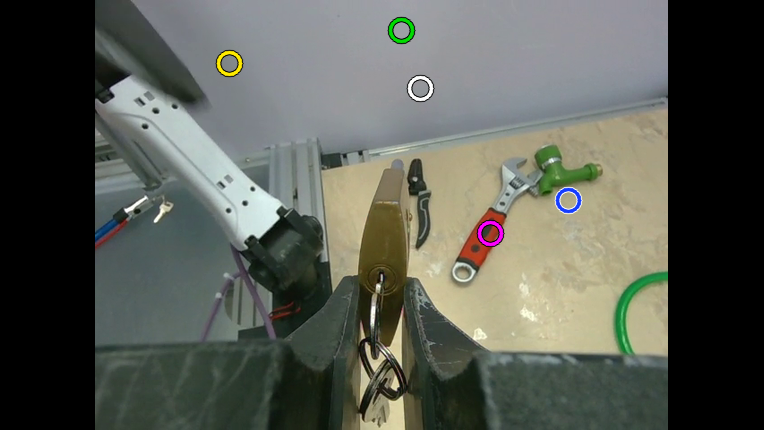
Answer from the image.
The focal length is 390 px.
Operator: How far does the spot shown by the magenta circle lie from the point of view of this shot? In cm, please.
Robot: approximately 55.8 cm
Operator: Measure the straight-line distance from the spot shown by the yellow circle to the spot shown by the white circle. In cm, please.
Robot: approximately 30.7 cm
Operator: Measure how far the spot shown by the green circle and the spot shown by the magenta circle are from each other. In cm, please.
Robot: approximately 33.3 cm
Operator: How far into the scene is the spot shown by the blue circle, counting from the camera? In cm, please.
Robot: approximately 59.8 cm
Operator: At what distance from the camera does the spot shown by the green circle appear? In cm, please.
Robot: approximately 59.0 cm
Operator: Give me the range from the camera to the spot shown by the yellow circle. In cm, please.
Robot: approximately 58.9 cm
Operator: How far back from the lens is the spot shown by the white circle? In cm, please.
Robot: approximately 67.3 cm
